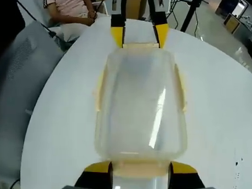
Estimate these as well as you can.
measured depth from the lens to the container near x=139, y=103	17.0 cm
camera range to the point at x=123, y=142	14.7 cm
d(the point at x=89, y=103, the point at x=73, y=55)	17.7 cm
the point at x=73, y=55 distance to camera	31.8 cm
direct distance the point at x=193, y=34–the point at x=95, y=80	243.1 cm
